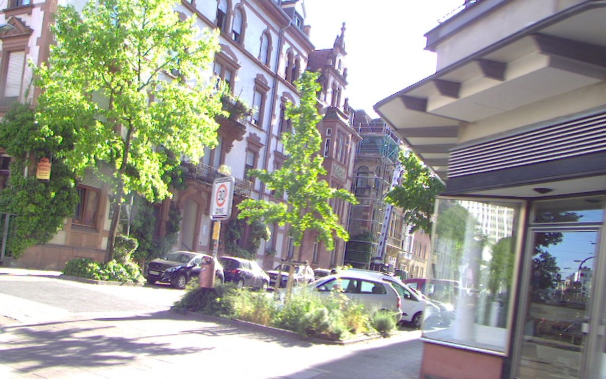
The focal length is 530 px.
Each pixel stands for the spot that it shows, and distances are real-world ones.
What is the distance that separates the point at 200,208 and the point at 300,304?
17.0 meters

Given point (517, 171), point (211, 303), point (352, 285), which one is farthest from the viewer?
point (352, 285)

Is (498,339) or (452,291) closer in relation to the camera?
(498,339)

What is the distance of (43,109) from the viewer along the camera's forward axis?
16106mm

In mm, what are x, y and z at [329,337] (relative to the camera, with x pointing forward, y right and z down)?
(10607, 532, 2876)

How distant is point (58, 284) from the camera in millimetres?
14592

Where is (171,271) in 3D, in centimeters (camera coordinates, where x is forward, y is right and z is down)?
(2010, -510, 305)

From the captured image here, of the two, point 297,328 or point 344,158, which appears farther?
point 344,158

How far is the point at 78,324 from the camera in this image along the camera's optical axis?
8621 mm

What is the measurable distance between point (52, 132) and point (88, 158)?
94.5 inches

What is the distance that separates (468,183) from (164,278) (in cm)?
1499

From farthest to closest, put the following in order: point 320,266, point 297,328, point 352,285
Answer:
point 320,266
point 352,285
point 297,328

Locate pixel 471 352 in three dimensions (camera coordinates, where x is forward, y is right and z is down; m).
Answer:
(7.34, 2.26, 2.14)

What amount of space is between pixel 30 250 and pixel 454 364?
51.2 ft

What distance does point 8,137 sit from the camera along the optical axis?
1770 centimetres

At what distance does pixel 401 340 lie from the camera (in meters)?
13.4

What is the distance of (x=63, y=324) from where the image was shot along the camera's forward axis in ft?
27.8

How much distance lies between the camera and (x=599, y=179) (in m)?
5.91

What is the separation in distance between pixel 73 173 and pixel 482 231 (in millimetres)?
15610

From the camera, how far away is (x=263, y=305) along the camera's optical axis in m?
11.2

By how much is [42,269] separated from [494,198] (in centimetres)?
1623

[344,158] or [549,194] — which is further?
[344,158]

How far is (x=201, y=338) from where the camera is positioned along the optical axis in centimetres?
896
